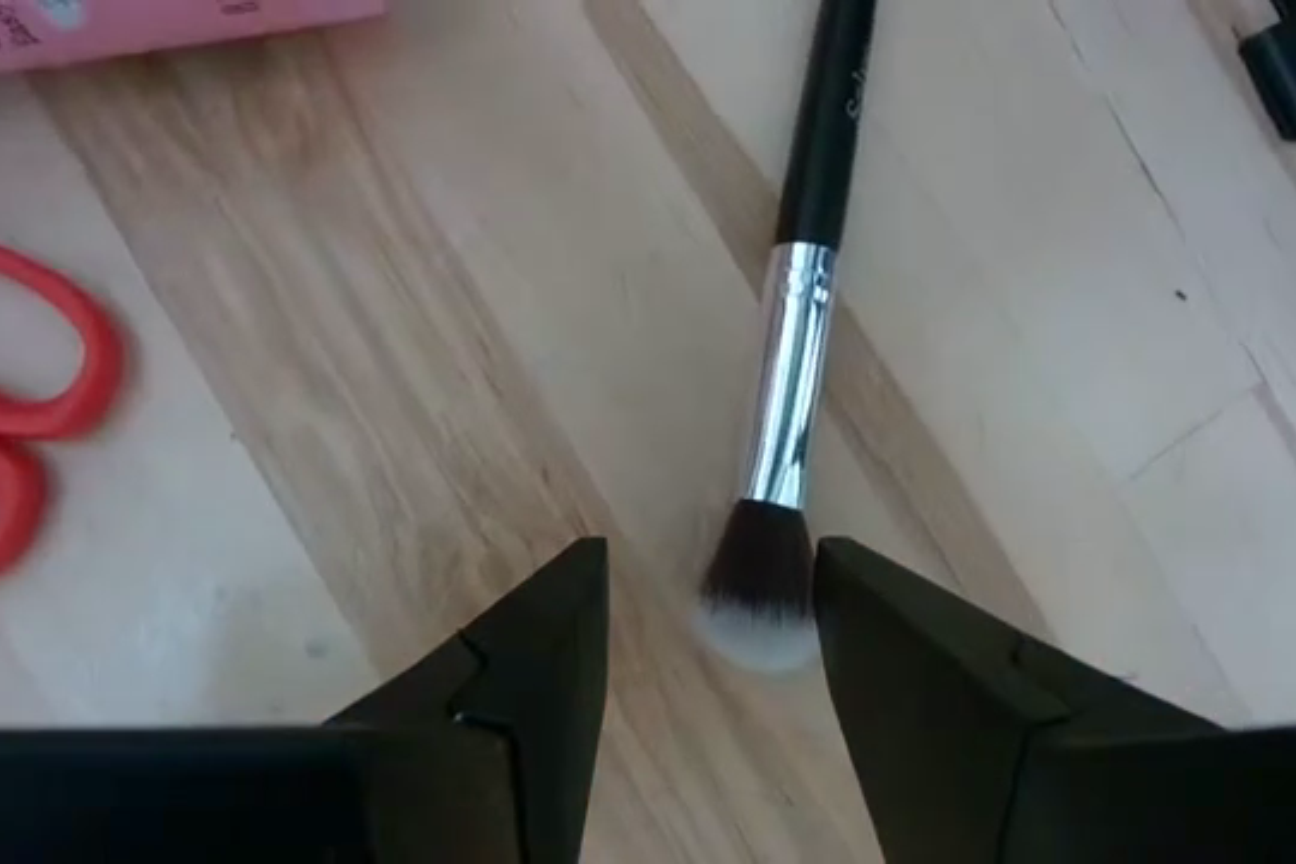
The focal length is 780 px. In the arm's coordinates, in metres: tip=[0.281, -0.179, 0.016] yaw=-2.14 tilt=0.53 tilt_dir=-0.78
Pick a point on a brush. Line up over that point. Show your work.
Brush: pixel (757, 586)
Spot straight below the gripper: (690, 575)
Offset right in the picture ≈ 0.012 m
Offset up in the picture ≈ -0.002 m
Picture right, in the arm's axes = (cos(yaw), sin(yaw)) = (cos(-2.14), sin(-2.14)) = (-0.539, -0.842)
Picture up, in the arm's axes = (-sin(yaw), cos(yaw)) = (0.842, -0.539)
Move = offset right · picture right + offset up · picture up = 0.012 · (-0.539, -0.842) + (-0.002) · (0.842, -0.539) = (-0.008, -0.009) m
New position = tip + move = (0.281, -0.179) + (-0.008, -0.009) = (0.273, -0.188) m
Length of the move = √((-0.008)² + (-0.009)²) = 0.012 m
Lined up before moving (within 0.02 m)? 0.012 < 0.02, so yes
